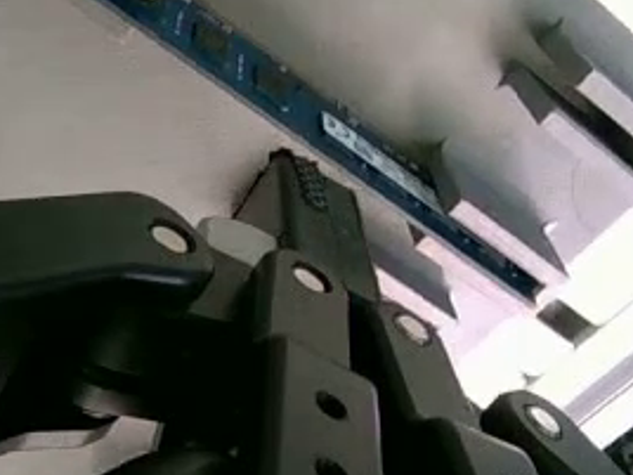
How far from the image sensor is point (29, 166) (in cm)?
21.3

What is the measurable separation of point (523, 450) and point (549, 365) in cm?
15.2

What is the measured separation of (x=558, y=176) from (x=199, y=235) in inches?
4.95

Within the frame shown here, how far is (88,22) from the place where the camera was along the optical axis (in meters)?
0.197

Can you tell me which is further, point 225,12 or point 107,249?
point 225,12

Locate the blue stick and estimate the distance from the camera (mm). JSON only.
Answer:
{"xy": [190, 24], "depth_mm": 184}

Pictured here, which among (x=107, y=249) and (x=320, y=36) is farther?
(x=320, y=36)

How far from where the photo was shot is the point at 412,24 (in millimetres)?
204

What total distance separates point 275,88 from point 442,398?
9.1 centimetres

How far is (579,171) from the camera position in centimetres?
22.6

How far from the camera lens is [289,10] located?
0.200 meters

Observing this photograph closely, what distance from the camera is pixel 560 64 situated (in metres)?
0.197

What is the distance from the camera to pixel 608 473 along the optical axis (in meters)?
0.119

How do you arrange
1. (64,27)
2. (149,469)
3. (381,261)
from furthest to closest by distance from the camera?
(381,261) → (64,27) → (149,469)

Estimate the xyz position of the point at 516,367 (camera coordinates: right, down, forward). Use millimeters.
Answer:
(55, 36, 266)

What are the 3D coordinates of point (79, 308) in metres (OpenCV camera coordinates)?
(-0.027, 0.008, 0.104)

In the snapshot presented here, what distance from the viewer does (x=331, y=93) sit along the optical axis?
0.210 meters

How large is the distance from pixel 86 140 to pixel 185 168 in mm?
24
